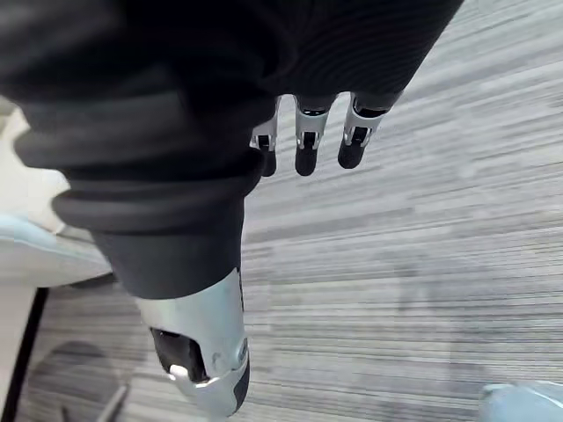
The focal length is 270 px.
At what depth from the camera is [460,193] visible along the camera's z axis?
579 millimetres

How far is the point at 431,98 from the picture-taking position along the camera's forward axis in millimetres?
692

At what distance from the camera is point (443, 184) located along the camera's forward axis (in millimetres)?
603

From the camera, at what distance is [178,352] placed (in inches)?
2.65

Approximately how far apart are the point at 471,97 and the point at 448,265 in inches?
16.67

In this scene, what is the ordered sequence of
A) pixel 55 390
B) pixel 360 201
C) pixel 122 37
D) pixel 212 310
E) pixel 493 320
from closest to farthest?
pixel 122 37, pixel 212 310, pixel 493 320, pixel 360 201, pixel 55 390

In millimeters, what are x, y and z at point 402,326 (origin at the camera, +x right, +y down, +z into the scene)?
(262, 216, 543)

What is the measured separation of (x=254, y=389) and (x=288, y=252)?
1.130ft

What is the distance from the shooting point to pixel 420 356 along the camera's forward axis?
0.512 meters

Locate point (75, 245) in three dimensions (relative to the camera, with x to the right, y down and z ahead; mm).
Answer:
(-507, 64, 680)

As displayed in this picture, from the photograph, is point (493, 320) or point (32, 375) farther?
point (32, 375)

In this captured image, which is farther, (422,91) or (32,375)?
(32,375)

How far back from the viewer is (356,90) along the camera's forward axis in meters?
0.072

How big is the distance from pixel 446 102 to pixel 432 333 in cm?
55.5

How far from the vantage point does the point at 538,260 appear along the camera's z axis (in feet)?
1.565

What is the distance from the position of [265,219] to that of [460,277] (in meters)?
0.502

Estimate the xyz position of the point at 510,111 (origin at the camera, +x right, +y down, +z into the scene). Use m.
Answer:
(0.531, -0.246, 0.591)

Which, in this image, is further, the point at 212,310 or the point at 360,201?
the point at 360,201

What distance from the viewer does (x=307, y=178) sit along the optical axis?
0.789 metres

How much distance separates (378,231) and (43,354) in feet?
4.623

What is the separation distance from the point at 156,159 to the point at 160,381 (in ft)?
3.105

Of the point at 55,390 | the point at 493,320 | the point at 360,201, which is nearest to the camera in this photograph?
the point at 493,320

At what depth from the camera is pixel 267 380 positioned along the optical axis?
63.6cm
